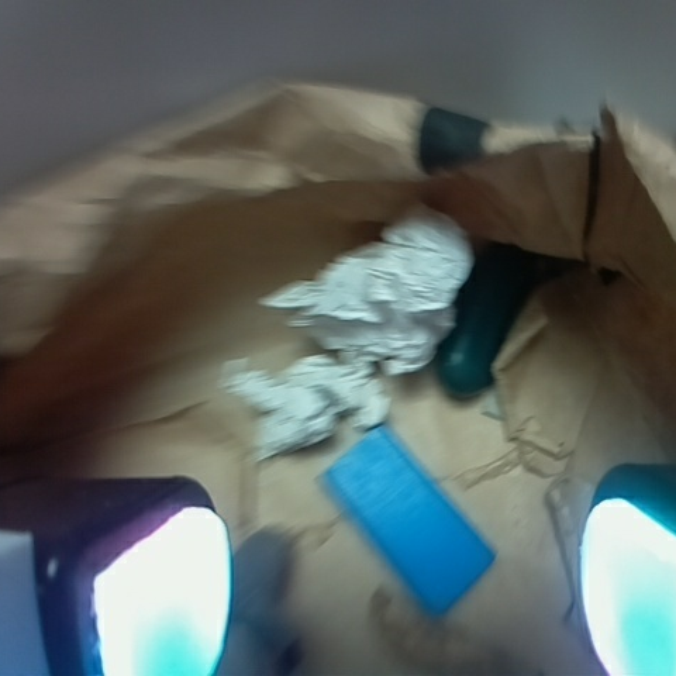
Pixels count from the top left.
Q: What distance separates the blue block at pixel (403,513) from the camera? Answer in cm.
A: about 16.2 cm
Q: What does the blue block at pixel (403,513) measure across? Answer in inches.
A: about 1.2 in
